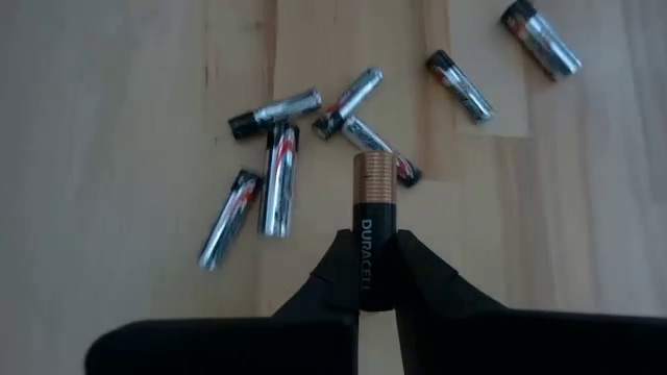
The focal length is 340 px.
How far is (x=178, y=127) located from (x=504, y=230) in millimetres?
162

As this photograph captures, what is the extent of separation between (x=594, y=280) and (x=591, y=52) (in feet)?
0.426

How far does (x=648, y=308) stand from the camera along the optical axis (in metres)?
0.169

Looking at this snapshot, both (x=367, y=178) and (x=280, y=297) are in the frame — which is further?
(x=280, y=297)

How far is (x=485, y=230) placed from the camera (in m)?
0.165

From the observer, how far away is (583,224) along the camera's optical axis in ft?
0.568

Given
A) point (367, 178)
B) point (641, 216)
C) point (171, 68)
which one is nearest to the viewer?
point (367, 178)

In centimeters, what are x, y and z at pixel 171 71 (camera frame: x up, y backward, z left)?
(5.5, -15.8, 7.7)

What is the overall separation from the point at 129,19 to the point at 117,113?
1.88 inches

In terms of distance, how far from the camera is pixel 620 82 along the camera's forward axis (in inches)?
7.67

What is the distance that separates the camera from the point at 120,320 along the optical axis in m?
0.135

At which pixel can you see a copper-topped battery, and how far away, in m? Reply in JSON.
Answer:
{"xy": [374, 228], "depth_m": 0.100}

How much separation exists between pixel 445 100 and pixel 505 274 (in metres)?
0.091

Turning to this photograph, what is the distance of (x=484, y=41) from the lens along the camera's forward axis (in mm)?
187

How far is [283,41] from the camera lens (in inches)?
6.66

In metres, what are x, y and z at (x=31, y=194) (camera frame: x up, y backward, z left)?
(-0.002, -0.139, 0.126)

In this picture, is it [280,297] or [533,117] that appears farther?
[533,117]

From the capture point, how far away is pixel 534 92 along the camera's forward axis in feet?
0.606
